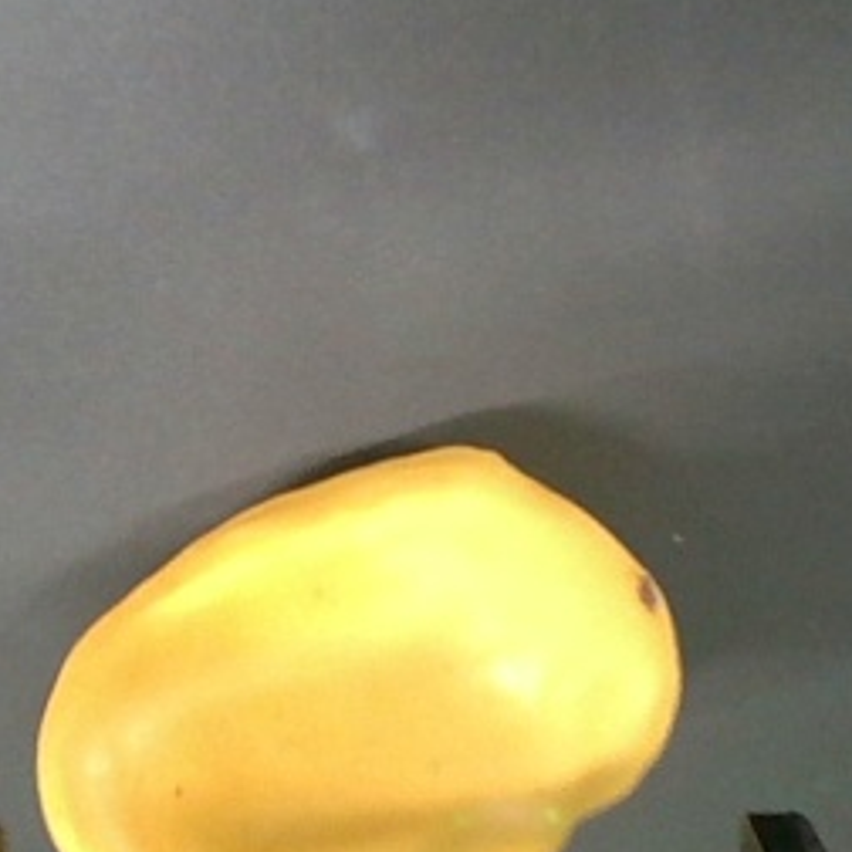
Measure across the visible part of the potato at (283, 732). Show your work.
Physical size ≈ 8.2 cm
Endpoints: (45, 817), (664, 598)
Size in pixels = √((664 - 45)² + (817 - 598)²) = 657 px
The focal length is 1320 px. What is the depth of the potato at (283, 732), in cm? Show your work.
Distance from the camera = focal length × physical size / size in pixels = 1320 × 8.2 / 657 = 16.5 cm
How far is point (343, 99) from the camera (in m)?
0.161
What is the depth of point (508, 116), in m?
0.163
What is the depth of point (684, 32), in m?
0.159
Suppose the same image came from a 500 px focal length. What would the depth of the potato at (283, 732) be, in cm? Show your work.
Distance from the camera = focal length × physical size / size in pixels = 500 × 8.2 / 657 = 6.2 cm
